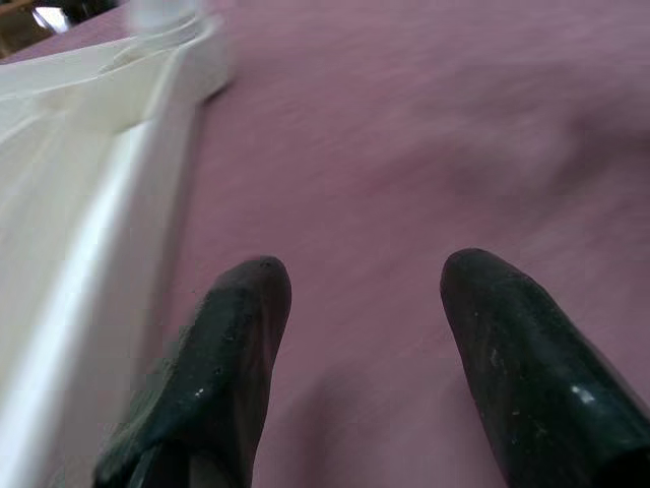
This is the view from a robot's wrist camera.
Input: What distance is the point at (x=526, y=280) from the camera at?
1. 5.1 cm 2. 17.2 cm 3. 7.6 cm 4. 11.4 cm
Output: 3.
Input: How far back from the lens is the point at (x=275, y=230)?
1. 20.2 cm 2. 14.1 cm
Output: 1.
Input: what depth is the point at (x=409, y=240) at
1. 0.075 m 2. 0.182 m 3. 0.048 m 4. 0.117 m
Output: 2.
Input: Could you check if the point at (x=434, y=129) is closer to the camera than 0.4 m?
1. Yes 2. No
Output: 1.
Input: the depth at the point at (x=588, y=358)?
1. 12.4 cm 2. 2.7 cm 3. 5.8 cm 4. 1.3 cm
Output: 3.
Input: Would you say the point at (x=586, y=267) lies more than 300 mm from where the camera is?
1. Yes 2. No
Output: 2.
